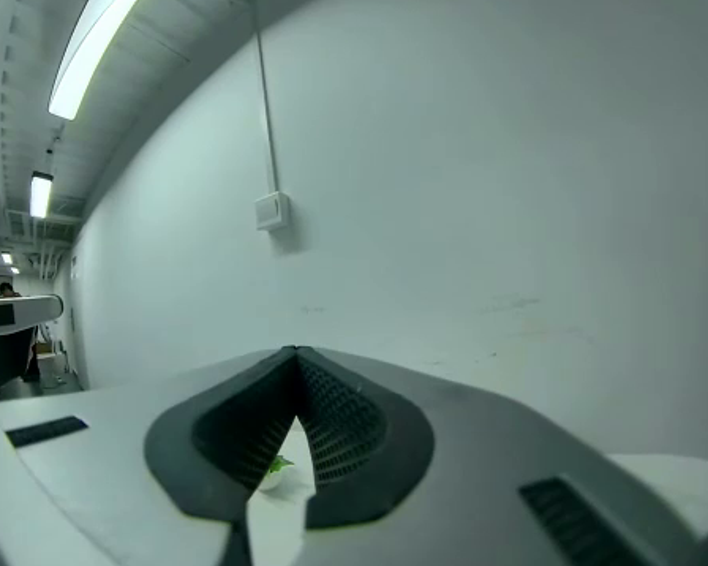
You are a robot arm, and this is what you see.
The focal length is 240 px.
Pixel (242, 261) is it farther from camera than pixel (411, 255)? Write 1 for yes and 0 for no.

1

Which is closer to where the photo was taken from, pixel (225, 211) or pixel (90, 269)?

pixel (225, 211)

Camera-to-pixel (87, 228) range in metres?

roughly 1.666 m

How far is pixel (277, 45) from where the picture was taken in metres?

roughly 0.596 m

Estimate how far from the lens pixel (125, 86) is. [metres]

roughly 0.795 m

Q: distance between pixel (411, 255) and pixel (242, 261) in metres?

roughly 0.489 m

